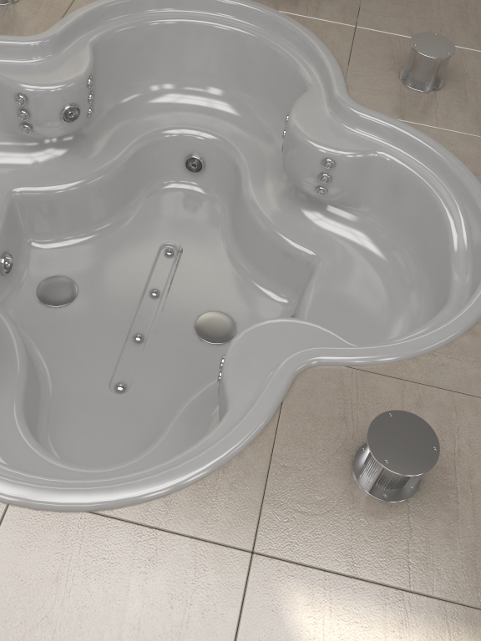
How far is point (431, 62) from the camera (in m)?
2.403
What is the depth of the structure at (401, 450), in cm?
155.8
